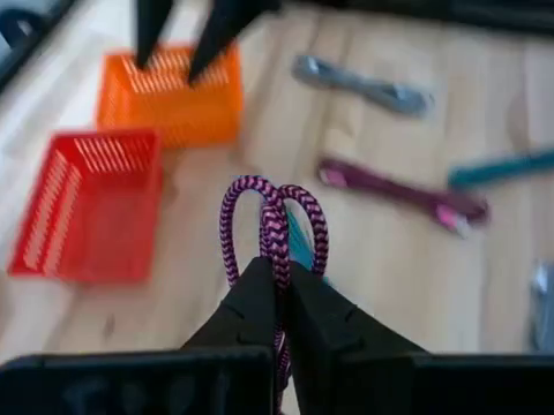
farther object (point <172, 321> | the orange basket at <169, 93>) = The orange basket at <169, 93>
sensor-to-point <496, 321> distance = 33.1 cm
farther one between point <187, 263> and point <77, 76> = Point <77, 76>
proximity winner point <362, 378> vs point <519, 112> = Point <362, 378>
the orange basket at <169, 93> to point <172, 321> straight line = 27.6 cm
